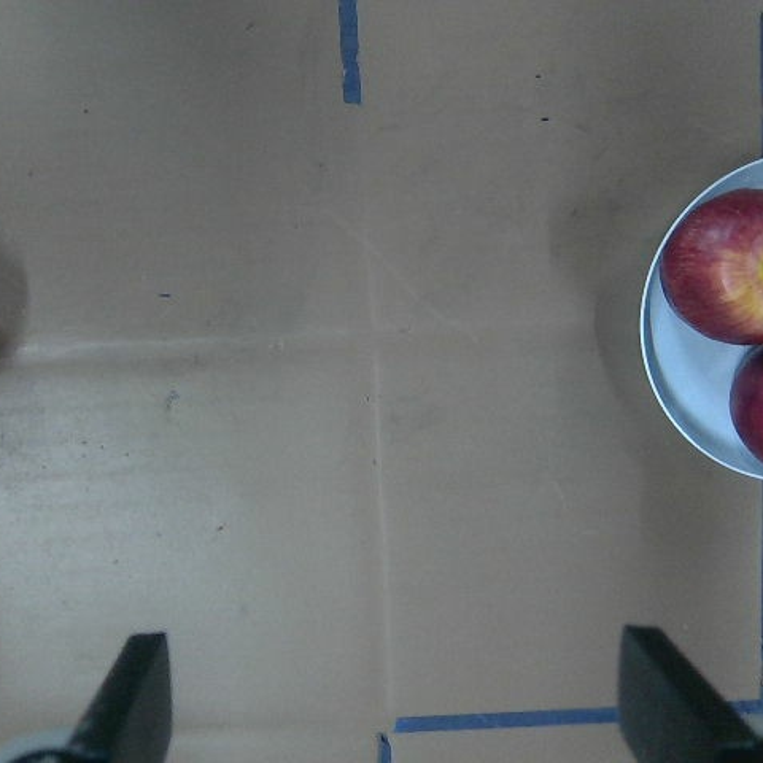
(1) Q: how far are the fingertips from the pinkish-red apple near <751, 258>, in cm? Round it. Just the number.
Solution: 29
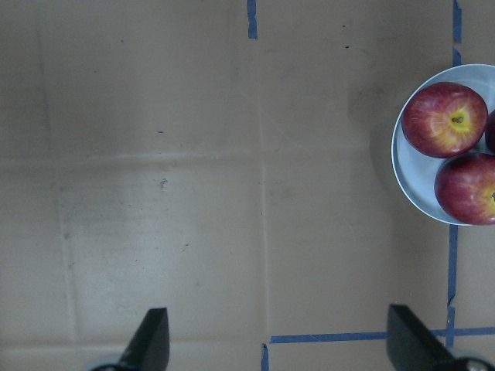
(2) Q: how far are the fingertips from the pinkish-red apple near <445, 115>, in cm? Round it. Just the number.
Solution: 29
